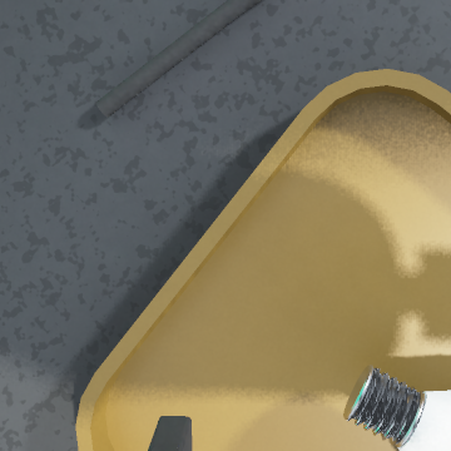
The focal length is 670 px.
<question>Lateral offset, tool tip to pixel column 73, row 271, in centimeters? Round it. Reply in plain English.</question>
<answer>The off-center distance of pixel column 73, row 271 from the gripper centerline is 10 cm left.</answer>
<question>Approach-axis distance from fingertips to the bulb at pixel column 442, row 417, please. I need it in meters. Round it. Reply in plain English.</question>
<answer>Along where the gripper points, the separation between its tips and the bulb at pixel column 442, row 417 is 0.04 m.</answer>
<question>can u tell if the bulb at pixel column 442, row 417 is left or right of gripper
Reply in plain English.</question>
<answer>Compared with the jaws, the bulb at pixel column 442, row 417 is off to the right.</answer>
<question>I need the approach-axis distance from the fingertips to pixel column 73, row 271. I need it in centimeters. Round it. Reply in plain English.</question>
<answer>The approach depth from the fingertips to pixel column 73, row 271 is about 8 cm.</answer>
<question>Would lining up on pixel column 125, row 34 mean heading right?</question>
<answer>no</answer>
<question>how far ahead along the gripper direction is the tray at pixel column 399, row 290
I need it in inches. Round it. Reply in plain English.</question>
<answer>Ignoring sideways offset, the tray at pixel column 399, row 290 is ahead of the fingertips along the gripper's pointing direction by 3 in.</answer>
